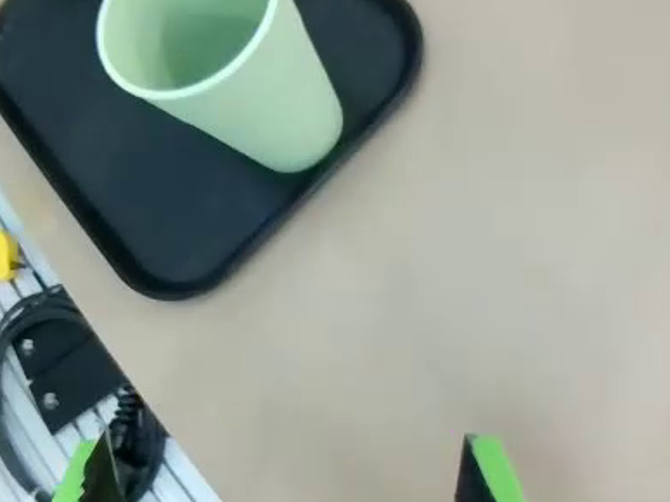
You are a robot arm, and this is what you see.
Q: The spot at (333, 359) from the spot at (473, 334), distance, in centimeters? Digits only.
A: 8.6
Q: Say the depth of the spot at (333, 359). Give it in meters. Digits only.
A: 0.378
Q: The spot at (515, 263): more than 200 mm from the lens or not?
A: yes
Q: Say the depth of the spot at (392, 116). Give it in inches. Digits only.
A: 15.4
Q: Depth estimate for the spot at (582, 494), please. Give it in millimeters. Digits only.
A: 331
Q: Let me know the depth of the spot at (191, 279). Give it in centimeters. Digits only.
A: 40.5
